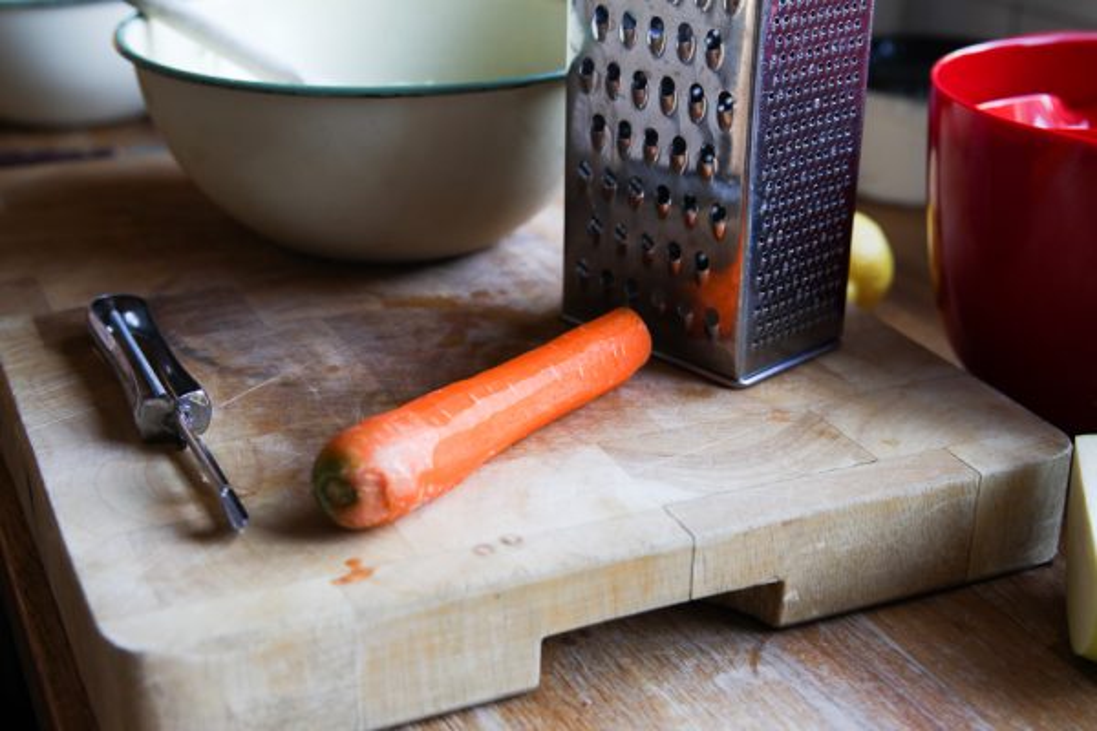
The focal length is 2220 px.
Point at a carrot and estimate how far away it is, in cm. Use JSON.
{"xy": [470, 423], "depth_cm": 95.6}
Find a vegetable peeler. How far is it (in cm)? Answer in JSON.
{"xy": [159, 388], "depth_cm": 99.2}
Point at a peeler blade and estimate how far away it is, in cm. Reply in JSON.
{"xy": [213, 472], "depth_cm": 93.9}
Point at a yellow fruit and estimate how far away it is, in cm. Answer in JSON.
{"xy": [869, 264], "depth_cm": 120.5}
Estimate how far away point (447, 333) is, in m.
1.100
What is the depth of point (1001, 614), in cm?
96.8
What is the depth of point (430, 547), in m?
0.906
